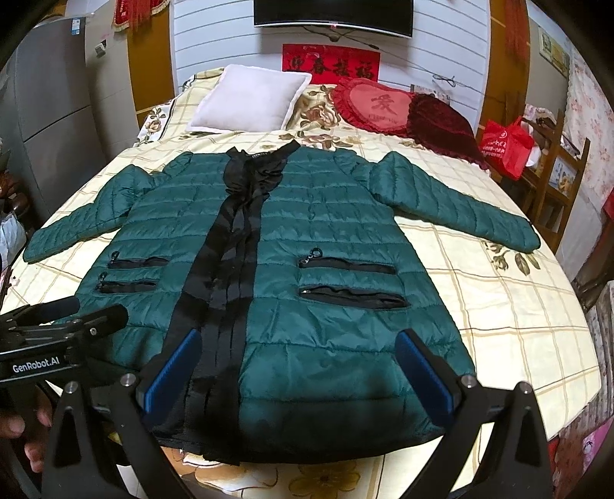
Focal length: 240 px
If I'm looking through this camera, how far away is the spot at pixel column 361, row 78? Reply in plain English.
85.8 centimeters, roughly.

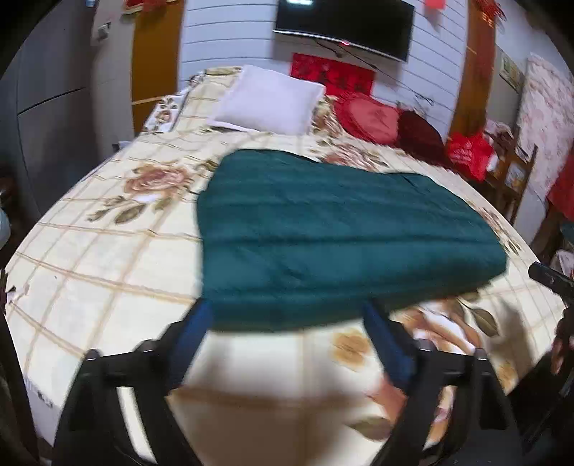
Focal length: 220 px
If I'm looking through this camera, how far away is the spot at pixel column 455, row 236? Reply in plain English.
20.8 centimeters, roughly.

